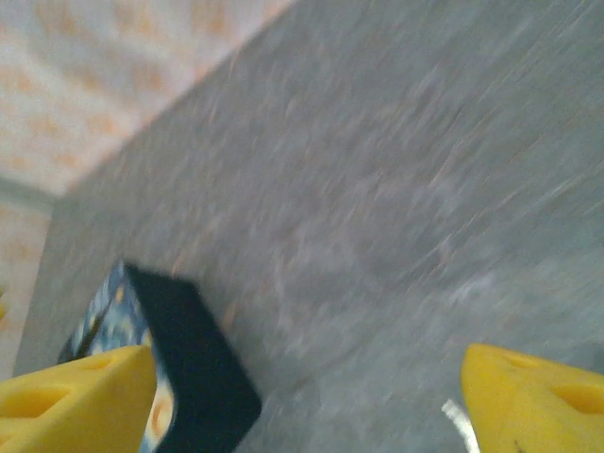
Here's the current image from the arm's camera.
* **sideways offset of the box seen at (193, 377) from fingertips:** left: 0.08 m
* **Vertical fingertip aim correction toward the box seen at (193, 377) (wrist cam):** down
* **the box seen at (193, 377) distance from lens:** 0.25 m
